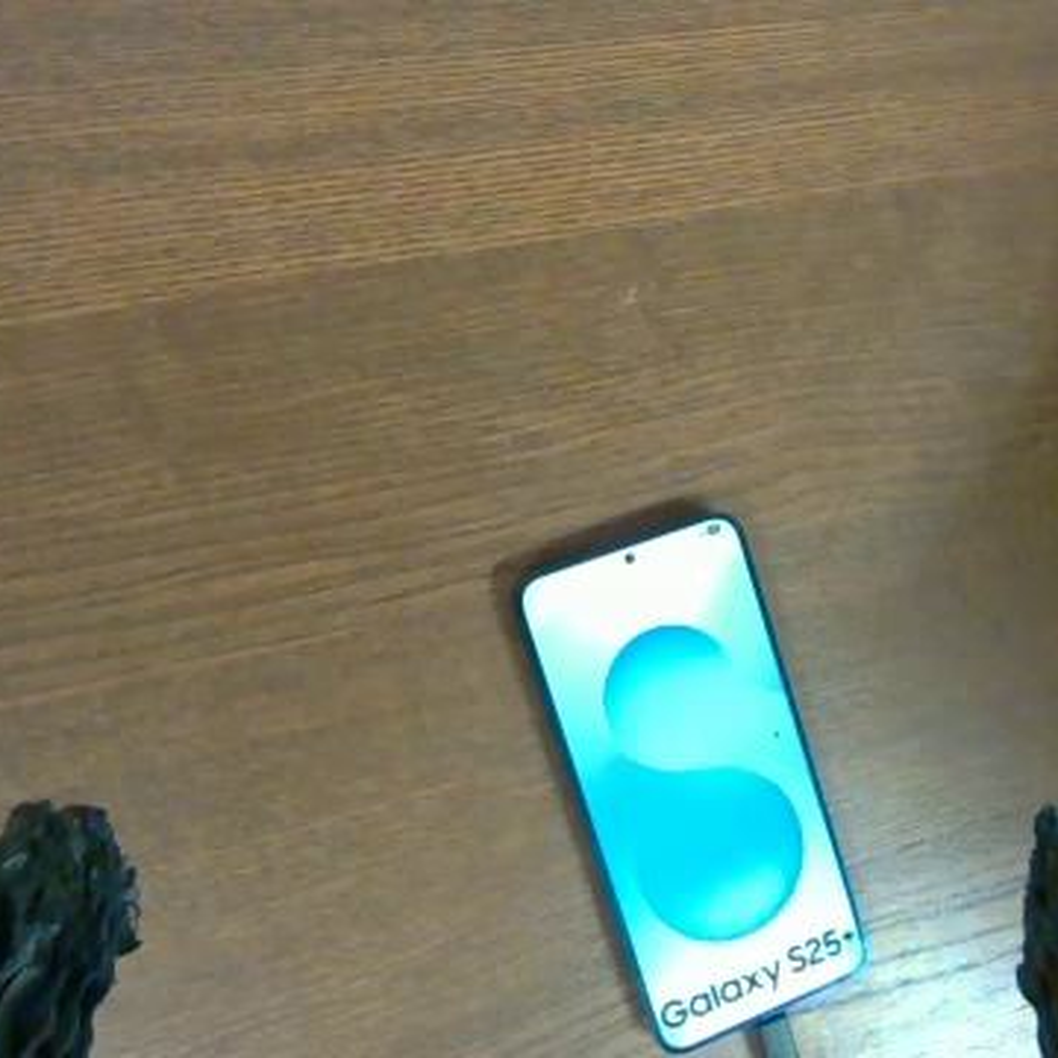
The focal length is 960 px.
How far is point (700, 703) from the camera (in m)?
0.298
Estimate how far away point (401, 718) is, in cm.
28.5
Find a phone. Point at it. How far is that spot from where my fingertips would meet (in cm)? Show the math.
Where the fingertips would meet: at (583, 868), depth ≈ 9.5 cm
Phone: at (665, 686), depth ≈ 29.5 cm
Ahead = object depth - fingertip depth = 29.5 - 9.5 = 20.0 cm
Right of the fingertips ≈ 2.3 cm
Down from the fingertips ≈ 1.4 cm
Distance = √(ahead² + right² + down²) = √(20.0² + 2.3² + 1.4²) = 20.2 cm
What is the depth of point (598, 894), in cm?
29.9
